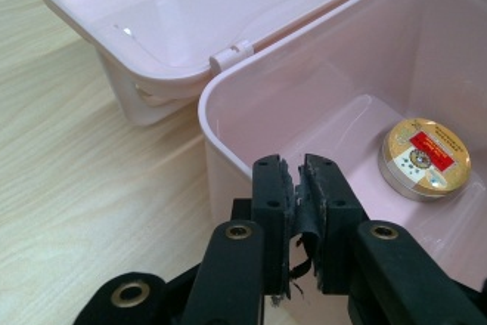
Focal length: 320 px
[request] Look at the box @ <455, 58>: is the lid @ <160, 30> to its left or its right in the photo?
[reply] Left
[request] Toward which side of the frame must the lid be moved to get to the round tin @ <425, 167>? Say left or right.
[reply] Right
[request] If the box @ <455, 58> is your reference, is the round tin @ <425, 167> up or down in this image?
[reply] Down
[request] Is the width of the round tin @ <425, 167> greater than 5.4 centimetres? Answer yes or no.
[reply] Yes
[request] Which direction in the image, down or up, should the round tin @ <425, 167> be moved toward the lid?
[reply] Up
